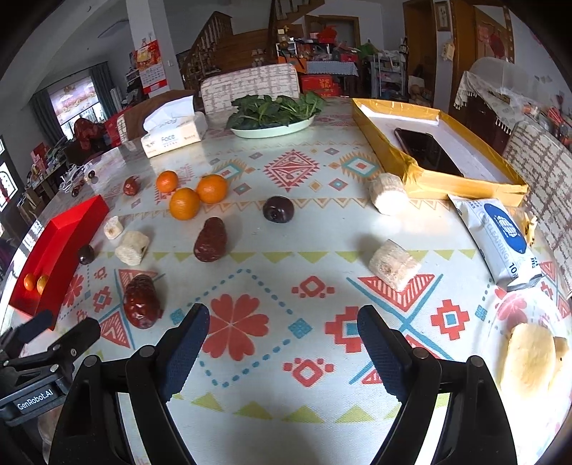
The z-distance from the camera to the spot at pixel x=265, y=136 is 353 mm.
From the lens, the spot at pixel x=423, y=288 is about 144 mm away.
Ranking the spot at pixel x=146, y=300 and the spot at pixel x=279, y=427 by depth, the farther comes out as the spot at pixel x=146, y=300.
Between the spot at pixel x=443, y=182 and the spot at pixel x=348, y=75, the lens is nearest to the spot at pixel x=443, y=182.
